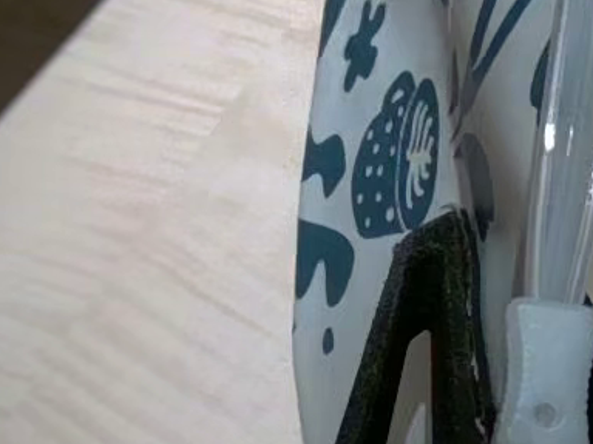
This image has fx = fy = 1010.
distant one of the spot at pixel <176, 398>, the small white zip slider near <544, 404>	spot at pixel <176, 398>
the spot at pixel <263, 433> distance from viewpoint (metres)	0.33
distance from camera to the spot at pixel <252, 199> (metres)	0.38
